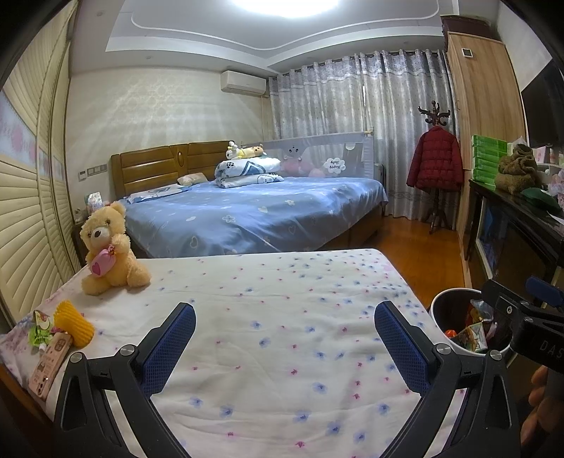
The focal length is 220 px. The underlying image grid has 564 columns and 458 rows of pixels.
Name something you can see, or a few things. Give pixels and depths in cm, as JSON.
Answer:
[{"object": "small bed", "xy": [282, 317], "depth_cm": 32.2}]

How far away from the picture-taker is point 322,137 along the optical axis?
80.58 inches

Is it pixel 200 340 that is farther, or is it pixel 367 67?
pixel 367 67

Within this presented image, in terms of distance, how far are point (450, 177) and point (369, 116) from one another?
1.257m

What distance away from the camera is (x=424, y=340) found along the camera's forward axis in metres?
0.066

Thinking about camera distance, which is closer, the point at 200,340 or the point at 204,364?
the point at 204,364

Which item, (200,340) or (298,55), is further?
(298,55)

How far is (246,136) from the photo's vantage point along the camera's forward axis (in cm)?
296.8

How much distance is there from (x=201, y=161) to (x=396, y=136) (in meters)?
2.408

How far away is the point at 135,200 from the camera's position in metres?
1.611

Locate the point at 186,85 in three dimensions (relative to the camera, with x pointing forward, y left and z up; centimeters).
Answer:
(204.1, 126.6, 200.4)

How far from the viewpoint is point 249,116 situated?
9.589 ft

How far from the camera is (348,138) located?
1.891 m

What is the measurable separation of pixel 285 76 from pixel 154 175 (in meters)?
2.419

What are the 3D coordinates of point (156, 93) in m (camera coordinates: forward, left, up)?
(1.785, 1.526, 1.765)

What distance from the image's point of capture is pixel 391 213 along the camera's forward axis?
2.473m

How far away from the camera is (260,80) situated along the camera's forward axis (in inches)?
107.46

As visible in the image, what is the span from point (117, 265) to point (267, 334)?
377mm
